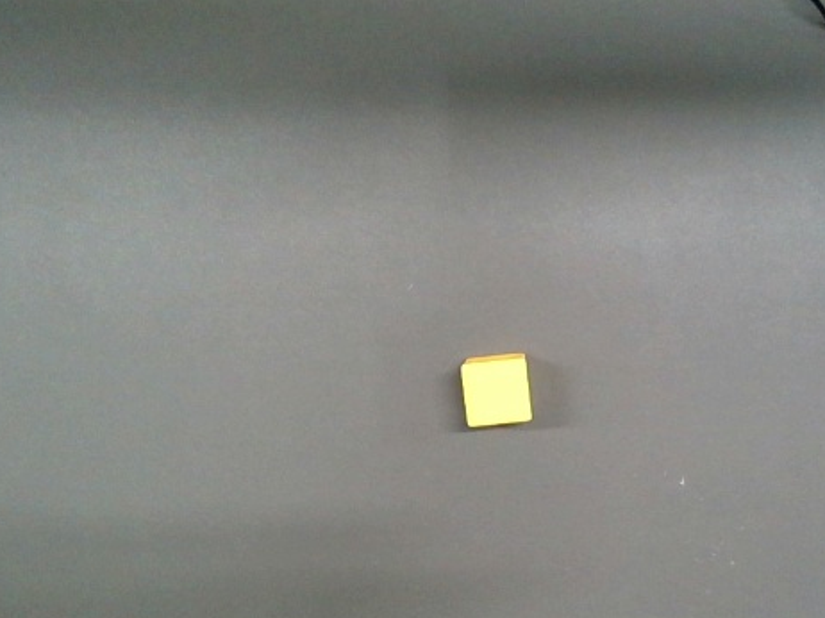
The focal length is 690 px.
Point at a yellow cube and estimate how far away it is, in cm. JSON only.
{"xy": [495, 383], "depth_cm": 53.6}
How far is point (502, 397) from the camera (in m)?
0.537
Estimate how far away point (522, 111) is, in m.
0.554
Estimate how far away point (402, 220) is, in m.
0.568
